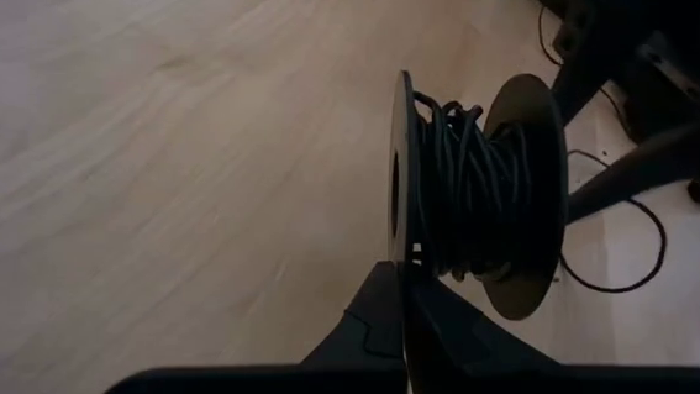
Operator: How much depth separates the spot at pixel (48, 20) from the spot at pixel (624, 77)? Answer in cm. Tell me briefly.
Robot: Roughly 27.2 cm.
Operator: Which has the larger depth value, the spot at pixel (575, 96) or the spot at pixel (121, 211)? Tell me briefly.
Robot: The spot at pixel (575, 96), I'd say.
Operator: Depth to the spot at pixel (688, 152), please. Answer in cm. Tell me briefly.
Robot: About 14.1 cm.
Operator: What is the depth value of the spot at pixel (348, 176)? Answer in cm. Tell me briefly.
Robot: 18.8 cm from the camera.
Operator: Report the depth value at the spot at pixel (620, 360). Answer in cm. Tell me briefly.
Robot: 20.3 cm from the camera.
Operator: What's the spatial distance between the spot at pixel (121, 211) and the spot at pixel (348, 176)? Answer in cm. Answer in a sentence.
Robot: They're about 9.4 cm apart.
Operator: Now find how far the spot at pixel (620, 360) is from the spot at pixel (575, 96). Answer in cm. Answer in a sentence.
Robot: That's roughly 14.5 cm.
